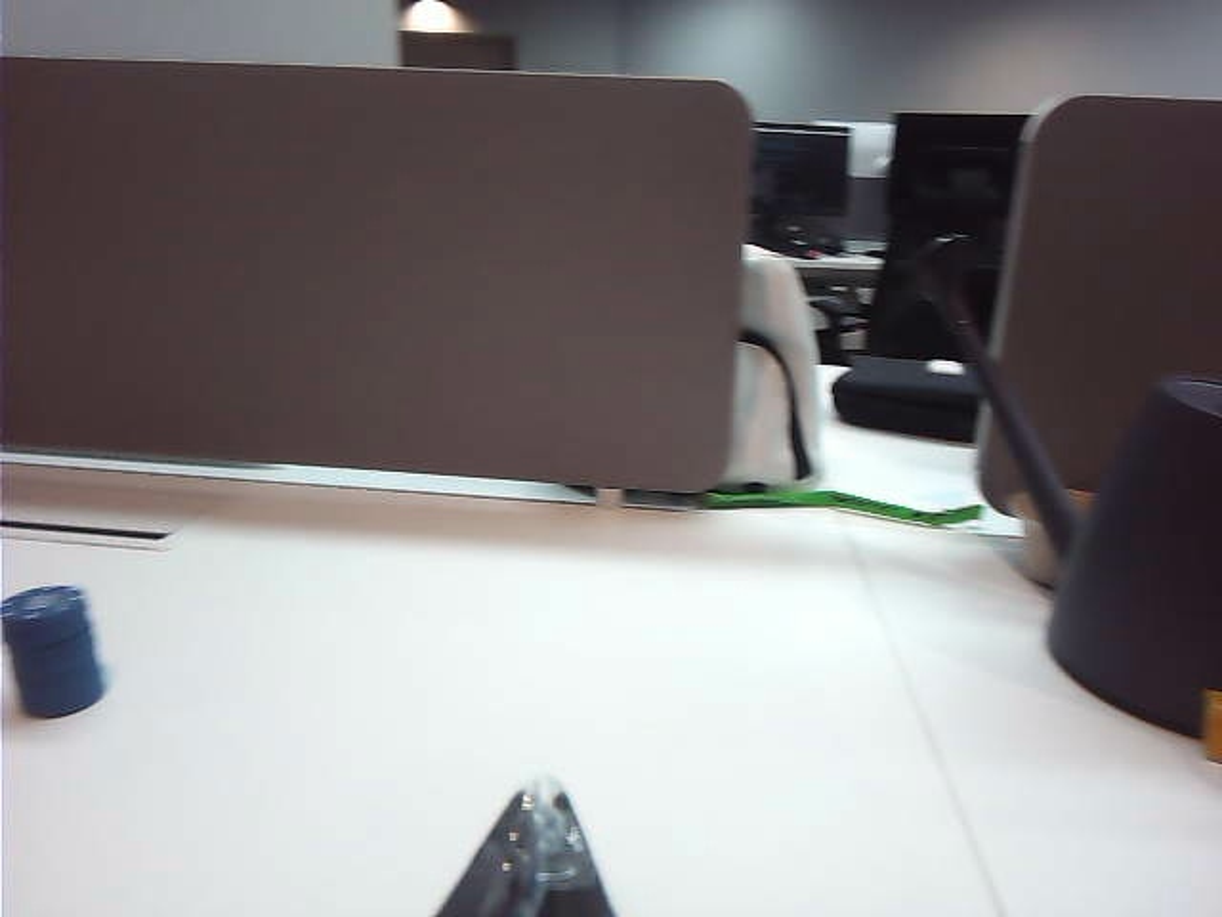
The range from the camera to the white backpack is 76.5 cm.
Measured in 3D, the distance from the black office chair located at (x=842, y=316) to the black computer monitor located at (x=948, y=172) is 82.7 cm.
